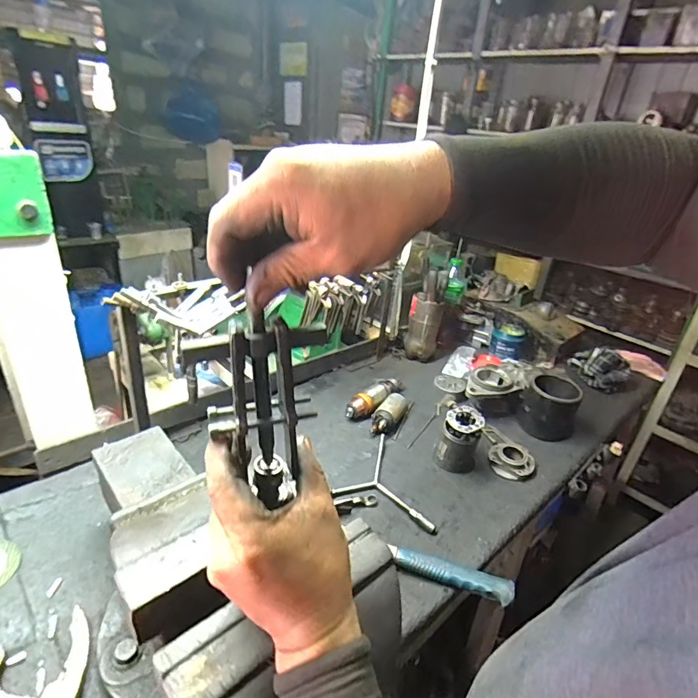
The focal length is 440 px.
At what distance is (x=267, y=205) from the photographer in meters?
0.238

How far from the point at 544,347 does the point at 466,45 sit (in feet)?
5.845

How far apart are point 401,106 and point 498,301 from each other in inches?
68.01

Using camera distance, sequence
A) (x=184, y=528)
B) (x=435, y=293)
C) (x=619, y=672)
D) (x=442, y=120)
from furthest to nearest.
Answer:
(x=442, y=120) > (x=435, y=293) > (x=184, y=528) > (x=619, y=672)

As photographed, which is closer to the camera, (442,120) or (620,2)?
(620,2)

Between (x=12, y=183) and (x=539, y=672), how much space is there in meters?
0.875

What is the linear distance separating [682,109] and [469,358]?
5.122ft

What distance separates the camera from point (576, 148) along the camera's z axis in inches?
11.54

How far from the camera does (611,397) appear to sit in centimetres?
117.8

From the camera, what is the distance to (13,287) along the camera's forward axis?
74.6 cm

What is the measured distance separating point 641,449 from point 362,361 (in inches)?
52.90

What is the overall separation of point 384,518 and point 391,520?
0.042ft

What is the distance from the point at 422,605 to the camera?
0.635 metres

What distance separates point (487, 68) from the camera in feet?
7.342

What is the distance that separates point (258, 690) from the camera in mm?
302

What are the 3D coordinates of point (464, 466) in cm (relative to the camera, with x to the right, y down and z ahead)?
(23.8, 24.1, 90.7)

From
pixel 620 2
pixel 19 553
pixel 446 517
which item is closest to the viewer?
pixel 19 553

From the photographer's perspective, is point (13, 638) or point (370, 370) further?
point (370, 370)

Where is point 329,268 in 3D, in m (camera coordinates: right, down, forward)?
(-0.011, -0.047, 0.261)

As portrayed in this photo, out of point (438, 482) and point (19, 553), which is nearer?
point (19, 553)

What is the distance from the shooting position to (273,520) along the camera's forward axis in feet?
0.920

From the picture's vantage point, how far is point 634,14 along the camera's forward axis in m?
1.712

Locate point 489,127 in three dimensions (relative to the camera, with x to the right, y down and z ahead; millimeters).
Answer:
(711, -1125, 2240)
